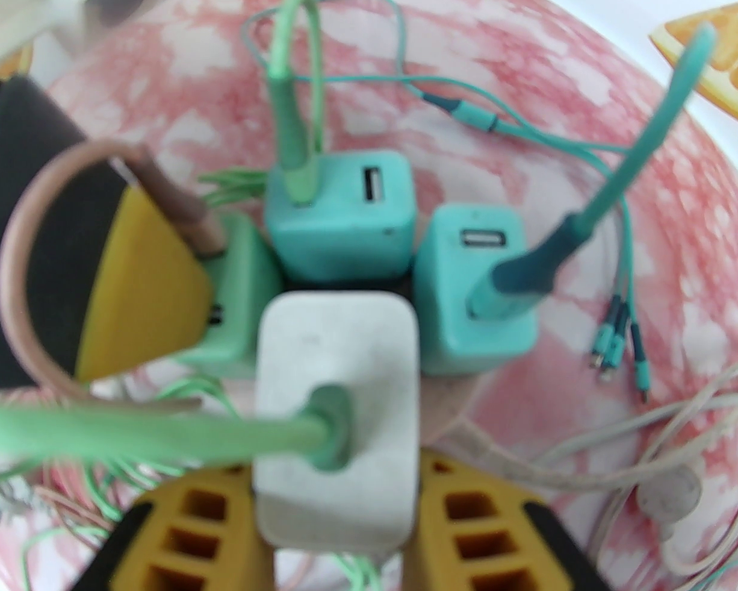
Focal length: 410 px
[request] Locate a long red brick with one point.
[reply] I can't see the long red brick here.
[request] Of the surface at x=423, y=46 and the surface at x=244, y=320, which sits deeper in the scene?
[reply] The surface at x=423, y=46
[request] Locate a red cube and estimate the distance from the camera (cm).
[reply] I'd need a view that shows the red cube, and this one doesn't.
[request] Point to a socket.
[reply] x=454, y=400
